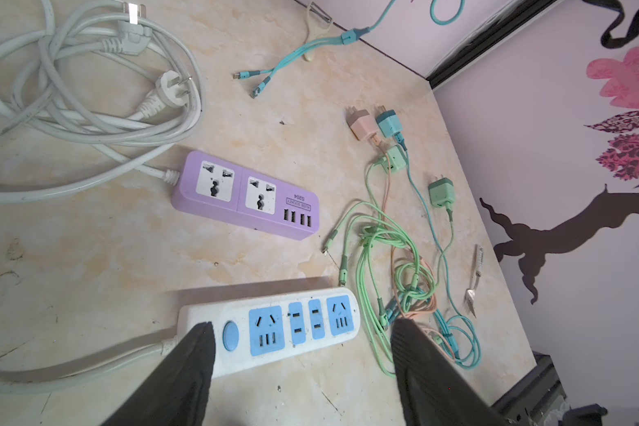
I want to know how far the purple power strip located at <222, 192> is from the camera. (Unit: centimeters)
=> 26.7 centimetres
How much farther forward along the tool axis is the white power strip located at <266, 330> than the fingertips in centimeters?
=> 10.2 centimetres
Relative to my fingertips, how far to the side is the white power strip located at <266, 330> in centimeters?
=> left: 3.0 centimetres
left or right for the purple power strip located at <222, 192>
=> left
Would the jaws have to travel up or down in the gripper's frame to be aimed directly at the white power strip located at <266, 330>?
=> down
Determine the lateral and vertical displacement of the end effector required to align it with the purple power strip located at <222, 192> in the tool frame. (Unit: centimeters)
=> left: 7.4 centimetres, down: 4.1 centimetres
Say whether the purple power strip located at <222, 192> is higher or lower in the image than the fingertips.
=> higher
